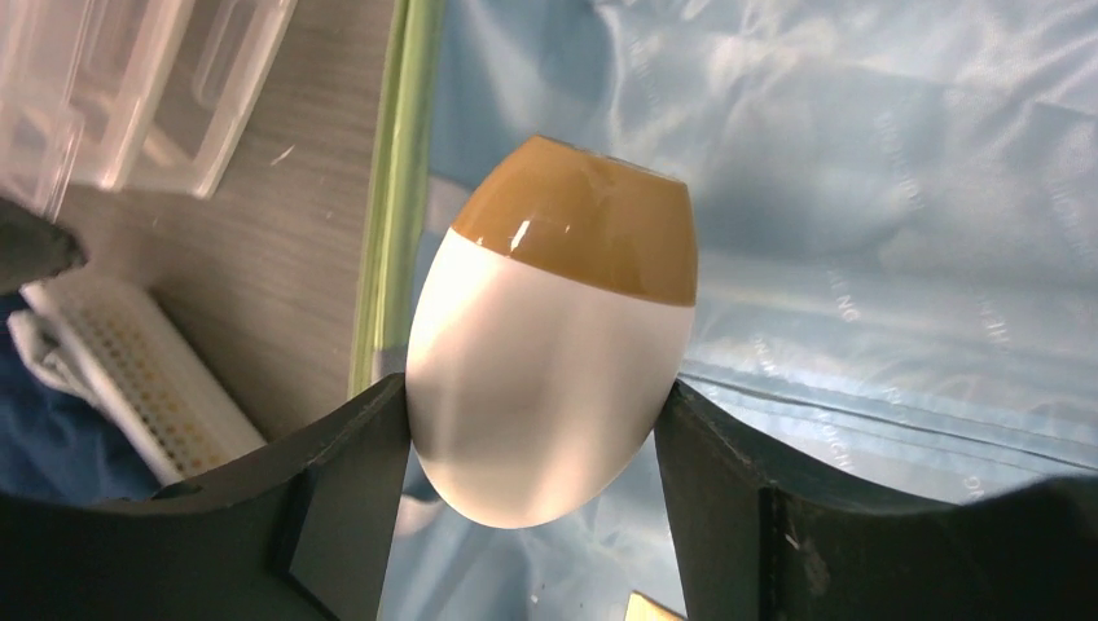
The real-world width of the white egg-shaped bottle at x=554, y=311 is close to 2.3 inches.
Out of the white perforated basket at x=180, y=421 and the white egg-shaped bottle at x=554, y=311, closest to the camera is the white egg-shaped bottle.
The true length of the white egg-shaped bottle at x=554, y=311, not its pixel size, is 3.6 inches.
